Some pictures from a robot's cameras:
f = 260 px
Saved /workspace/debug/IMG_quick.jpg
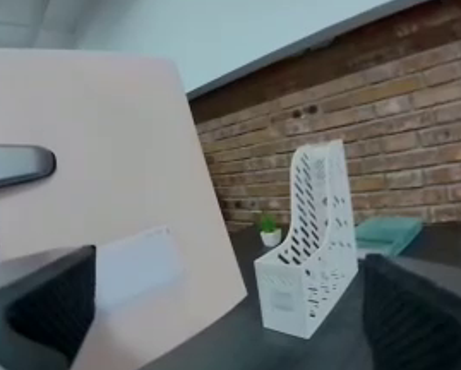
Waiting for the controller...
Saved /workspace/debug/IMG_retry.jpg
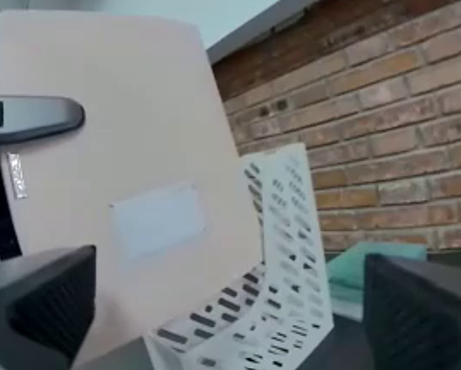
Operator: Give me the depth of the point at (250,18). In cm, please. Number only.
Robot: 59.0
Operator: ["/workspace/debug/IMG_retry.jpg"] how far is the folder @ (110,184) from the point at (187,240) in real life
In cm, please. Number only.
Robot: 9.5
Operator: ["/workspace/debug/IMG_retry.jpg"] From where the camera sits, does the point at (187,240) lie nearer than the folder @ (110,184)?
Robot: No
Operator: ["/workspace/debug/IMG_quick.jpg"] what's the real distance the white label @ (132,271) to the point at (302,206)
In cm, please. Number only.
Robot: 36.9
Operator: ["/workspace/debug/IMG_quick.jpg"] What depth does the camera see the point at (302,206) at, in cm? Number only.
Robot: 52.0
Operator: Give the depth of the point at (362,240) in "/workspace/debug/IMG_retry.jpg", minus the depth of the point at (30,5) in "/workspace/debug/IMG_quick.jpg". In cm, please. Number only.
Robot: -153.6
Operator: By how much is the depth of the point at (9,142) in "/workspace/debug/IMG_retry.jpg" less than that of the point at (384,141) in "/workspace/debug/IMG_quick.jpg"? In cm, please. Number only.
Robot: 60.6
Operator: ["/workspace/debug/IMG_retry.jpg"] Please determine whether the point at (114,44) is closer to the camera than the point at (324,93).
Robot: Yes
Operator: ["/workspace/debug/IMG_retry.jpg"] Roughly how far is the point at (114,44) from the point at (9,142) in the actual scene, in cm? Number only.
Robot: 14.2
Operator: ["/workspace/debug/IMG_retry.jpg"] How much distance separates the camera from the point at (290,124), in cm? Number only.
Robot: 73.2
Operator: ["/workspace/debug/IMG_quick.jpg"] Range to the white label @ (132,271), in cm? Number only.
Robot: 23.8
